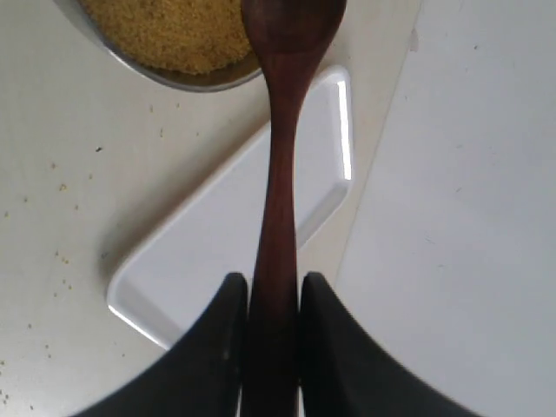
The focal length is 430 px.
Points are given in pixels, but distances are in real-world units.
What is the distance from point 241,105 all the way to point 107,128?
101 mm

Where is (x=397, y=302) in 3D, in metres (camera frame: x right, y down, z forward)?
(0.168, 0.156, 0.598)

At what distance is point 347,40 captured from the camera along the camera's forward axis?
0.36 metres

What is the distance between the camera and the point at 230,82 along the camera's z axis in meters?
0.19

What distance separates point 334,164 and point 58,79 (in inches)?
12.13

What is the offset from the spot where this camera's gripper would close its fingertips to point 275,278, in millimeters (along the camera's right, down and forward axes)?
(0, -11, -19)

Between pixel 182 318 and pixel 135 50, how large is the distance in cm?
27.5

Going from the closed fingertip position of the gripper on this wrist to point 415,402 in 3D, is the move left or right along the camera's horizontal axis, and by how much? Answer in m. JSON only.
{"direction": "right", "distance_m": 0.021}

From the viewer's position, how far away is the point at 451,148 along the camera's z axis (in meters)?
0.47

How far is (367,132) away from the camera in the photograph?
0.49m

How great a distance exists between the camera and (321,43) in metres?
0.14

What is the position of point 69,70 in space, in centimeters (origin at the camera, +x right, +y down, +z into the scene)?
(-9.6, -5.6, 20.2)

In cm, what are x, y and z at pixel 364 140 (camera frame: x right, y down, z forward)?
(10.2, -5.8, 49.3)

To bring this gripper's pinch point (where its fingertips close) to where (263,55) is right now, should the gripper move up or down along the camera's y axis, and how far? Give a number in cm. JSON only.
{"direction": "up", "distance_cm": 7.6}

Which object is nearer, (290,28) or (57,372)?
(290,28)

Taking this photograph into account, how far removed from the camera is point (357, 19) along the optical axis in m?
0.36

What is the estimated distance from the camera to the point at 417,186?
20.24 inches

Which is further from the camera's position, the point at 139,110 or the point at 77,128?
the point at 139,110

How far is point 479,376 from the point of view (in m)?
0.54

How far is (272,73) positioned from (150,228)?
0.19 metres

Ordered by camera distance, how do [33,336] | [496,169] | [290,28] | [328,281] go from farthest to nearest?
[328,281] → [496,169] → [33,336] → [290,28]

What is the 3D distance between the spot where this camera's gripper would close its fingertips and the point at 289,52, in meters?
0.08

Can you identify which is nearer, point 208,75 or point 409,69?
point 208,75

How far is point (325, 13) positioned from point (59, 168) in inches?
6.11

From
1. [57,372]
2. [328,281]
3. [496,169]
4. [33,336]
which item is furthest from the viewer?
[328,281]

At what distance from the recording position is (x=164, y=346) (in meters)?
0.36
